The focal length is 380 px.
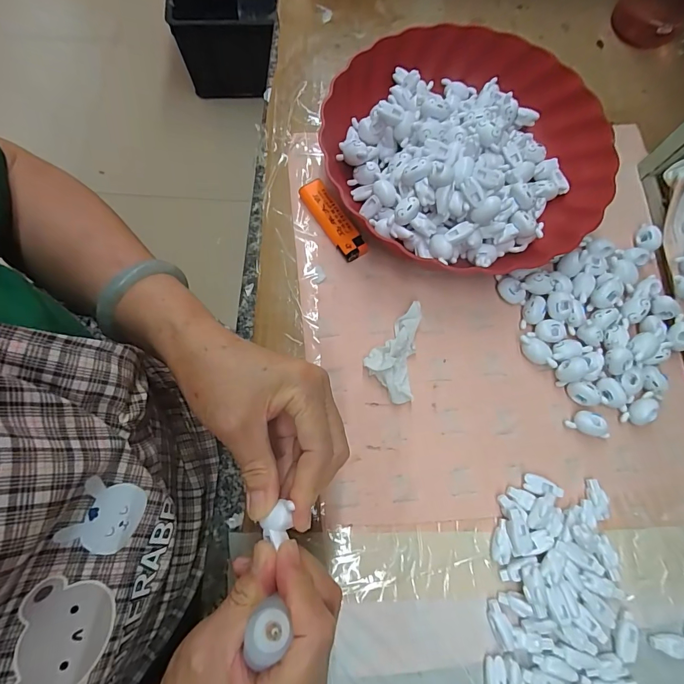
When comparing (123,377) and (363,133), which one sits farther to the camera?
(363,133)

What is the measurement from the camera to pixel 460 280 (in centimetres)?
33.7

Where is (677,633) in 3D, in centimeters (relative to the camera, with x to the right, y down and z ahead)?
(23.5, 20.4, 27.0)

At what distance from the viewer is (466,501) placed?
28.8 cm

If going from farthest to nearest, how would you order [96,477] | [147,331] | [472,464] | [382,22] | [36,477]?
[382,22] > [472,464] > [147,331] > [96,477] > [36,477]

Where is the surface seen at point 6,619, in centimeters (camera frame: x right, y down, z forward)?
(-13.6, 11.3, 15.6)

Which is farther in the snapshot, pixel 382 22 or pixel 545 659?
pixel 382 22

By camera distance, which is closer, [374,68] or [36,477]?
[36,477]

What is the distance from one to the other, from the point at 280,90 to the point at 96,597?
429 mm

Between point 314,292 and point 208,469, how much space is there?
17.5cm

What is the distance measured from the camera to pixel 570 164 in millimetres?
362

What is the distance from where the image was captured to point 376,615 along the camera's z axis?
0.867 feet

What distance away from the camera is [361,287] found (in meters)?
0.331

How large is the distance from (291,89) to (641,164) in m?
0.354

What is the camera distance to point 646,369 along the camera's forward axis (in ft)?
1.020

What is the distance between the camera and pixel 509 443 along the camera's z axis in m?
0.301

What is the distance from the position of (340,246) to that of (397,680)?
0.319m

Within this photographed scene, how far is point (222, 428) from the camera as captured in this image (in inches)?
8.20

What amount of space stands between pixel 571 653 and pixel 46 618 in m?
0.308

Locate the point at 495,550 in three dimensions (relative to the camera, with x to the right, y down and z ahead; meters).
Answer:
(0.109, 0.147, 0.272)

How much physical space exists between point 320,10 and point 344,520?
0.516 metres

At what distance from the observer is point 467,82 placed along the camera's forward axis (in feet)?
1.281

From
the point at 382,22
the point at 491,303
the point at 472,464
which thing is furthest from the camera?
the point at 382,22
